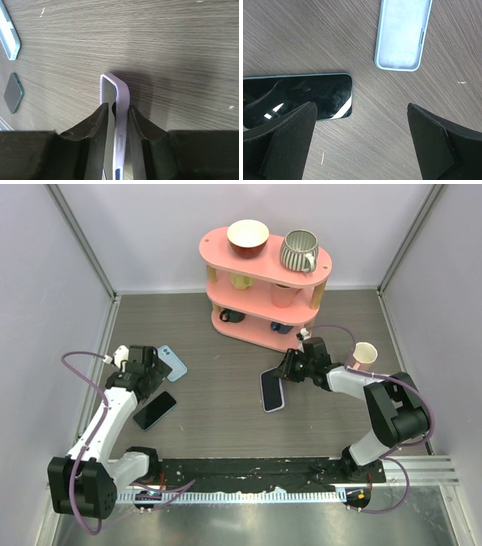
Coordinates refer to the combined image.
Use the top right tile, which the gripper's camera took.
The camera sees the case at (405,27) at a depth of 24cm.
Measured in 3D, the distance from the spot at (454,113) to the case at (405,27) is 21cm.
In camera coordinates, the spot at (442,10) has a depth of 25cm.
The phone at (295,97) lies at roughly 22cm from the camera.
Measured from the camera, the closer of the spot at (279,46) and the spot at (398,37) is the spot at (279,46).
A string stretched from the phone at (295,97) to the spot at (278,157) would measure 15cm.
